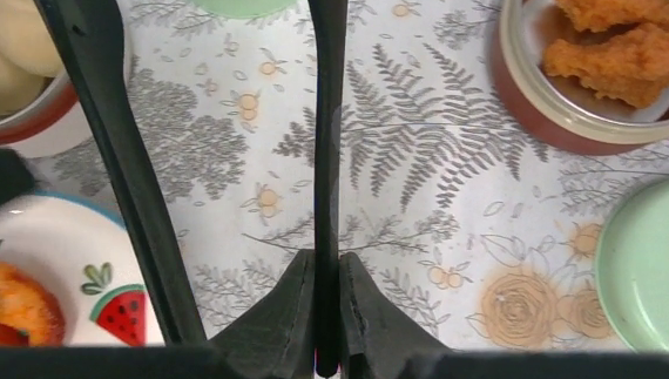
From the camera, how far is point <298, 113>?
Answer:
Depth: 304mm.
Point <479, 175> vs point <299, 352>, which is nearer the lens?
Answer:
That's point <299, 352>.
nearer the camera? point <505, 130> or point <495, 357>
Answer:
Closer: point <495, 357>
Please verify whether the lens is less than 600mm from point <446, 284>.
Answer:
Yes.
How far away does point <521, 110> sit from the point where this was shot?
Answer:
Point <521, 110> sits about 273mm away.
